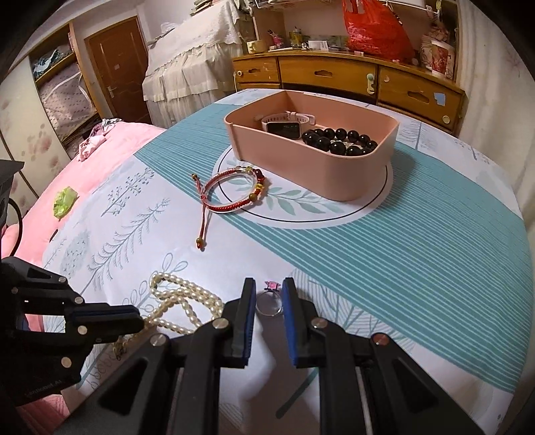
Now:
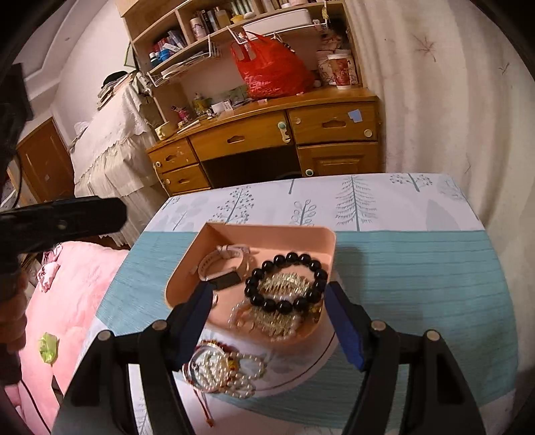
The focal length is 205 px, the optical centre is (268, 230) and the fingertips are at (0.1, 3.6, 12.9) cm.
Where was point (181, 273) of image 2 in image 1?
[246, 114]
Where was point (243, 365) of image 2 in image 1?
[271, 194]
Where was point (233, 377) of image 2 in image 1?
[254, 199]
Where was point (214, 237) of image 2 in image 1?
[286, 104]
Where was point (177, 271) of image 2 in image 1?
[243, 109]
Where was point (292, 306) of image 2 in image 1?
[346, 150]
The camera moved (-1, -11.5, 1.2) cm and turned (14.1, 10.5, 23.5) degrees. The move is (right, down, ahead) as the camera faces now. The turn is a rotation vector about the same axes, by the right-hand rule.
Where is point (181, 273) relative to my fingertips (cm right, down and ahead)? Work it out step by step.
Match in image 1: (246, 114)
Lens distortion: too large to triangulate
Depth by eye ≈ 23.2 cm
Right of the camera ≈ -10.7 cm
Down from the camera ≈ 5.3 cm
Offset = (right, down, depth) − fingertips = (-10.7, 5.3, 23.2) − (0.1, 3.6, 12.9) = (-10.8, 1.7, 10.3) cm
Between the fingers? no
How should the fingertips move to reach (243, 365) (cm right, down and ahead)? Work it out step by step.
Match in image 1: (271, 194)
Lens distortion: too large to triangulate
Depth by eye ≈ 17.2 cm
Right of the camera ≈ -2.4 cm
Down from the camera ≈ 13.5 cm
Offset = (right, down, depth) − fingertips = (-2.4, 13.5, 17.2) − (0.1, 3.6, 12.9) = (-2.5, 9.9, 4.3) cm
Between the fingers? no
